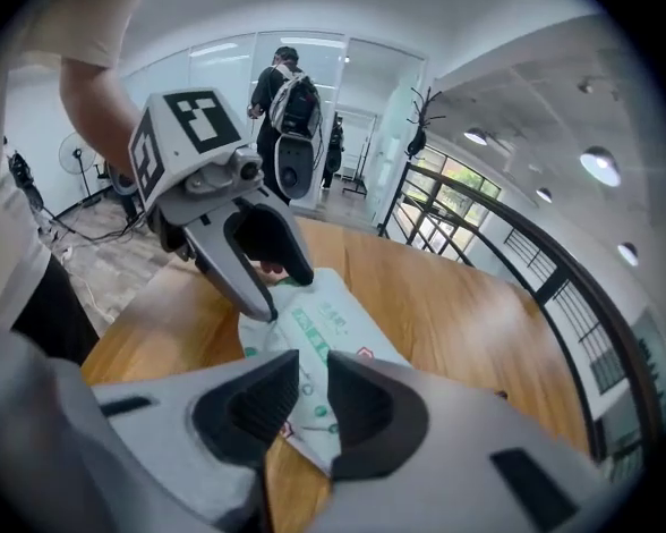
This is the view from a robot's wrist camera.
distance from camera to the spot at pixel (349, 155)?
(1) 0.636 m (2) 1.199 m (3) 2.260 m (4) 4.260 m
(4) 4.260 m
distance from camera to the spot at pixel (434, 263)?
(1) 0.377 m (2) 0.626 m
(1) 0.377 m
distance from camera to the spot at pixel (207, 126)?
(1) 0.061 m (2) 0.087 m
(2) 0.087 m
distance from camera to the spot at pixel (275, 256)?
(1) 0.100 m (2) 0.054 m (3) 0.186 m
(3) 0.186 m
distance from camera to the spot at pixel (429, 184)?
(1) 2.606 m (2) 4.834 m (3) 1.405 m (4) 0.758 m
(2) 4.834 m
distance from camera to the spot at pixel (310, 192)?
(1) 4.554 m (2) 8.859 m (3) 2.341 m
(3) 2.341 m
